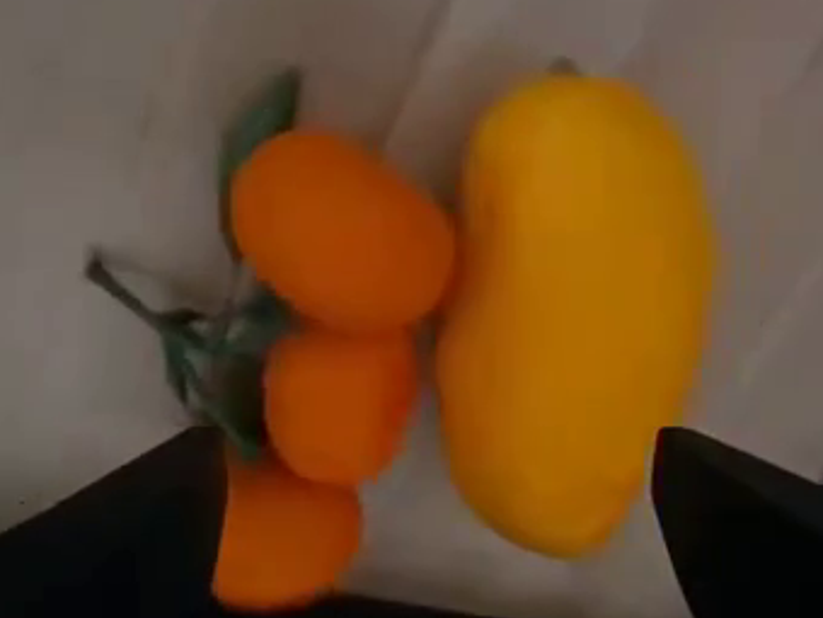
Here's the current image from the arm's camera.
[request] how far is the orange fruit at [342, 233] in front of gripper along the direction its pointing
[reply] About 2.0 in.
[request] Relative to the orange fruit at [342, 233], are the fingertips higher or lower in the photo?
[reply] The fingertips are lower in the photo.
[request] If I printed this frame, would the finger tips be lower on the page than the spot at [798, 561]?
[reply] No.
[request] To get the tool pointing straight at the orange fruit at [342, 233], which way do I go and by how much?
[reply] The offset is 0.7 in to the left and 0.8 in up.
